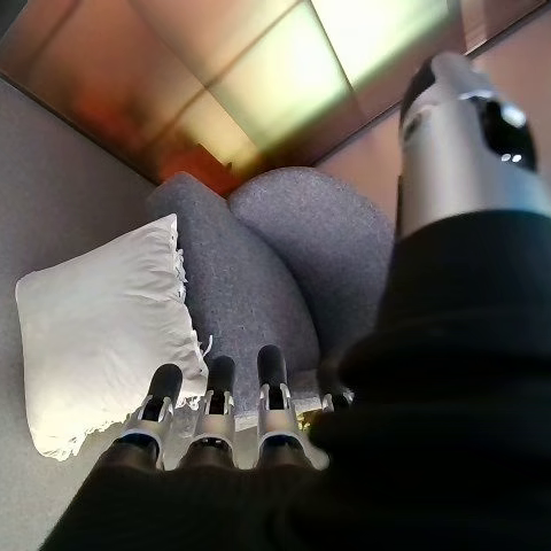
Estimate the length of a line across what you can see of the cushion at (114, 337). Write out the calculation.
Actual span ~ 34.6 cm
Edge pixels: (24, 376), (186, 308)
Span in the image = sqrt((186 - 24)**2 + (376 - 308)**2) = 176 px
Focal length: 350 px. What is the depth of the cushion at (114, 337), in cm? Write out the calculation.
Distance from the camera = focal length * actual span / span in the image = 350 * 34.6 / 176 = 68.8 cm
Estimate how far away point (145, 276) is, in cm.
68.6
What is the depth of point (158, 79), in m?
1.239
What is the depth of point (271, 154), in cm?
161.4
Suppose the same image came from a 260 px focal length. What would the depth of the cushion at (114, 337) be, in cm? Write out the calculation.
Distance from the camera = focal length * actual span / span in the image = 260 * 34.6 / 176 = 51.1 cm
